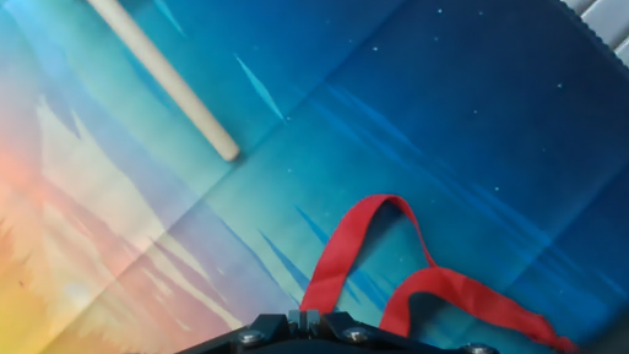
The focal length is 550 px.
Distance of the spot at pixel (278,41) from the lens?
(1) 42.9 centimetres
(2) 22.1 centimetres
(1)
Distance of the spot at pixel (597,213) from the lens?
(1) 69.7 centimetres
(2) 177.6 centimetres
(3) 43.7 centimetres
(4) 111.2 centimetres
(3)
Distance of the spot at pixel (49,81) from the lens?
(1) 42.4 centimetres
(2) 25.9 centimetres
(1)
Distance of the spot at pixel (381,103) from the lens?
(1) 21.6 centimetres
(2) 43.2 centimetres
(2)
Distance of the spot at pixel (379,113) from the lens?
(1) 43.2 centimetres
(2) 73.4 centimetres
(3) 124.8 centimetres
(1)
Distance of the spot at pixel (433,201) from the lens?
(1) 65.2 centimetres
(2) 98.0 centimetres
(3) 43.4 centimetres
(3)
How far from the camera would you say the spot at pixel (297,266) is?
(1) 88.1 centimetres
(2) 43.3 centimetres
(2)
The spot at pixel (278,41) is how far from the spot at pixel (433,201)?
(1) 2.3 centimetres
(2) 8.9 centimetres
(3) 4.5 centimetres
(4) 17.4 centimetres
(4)
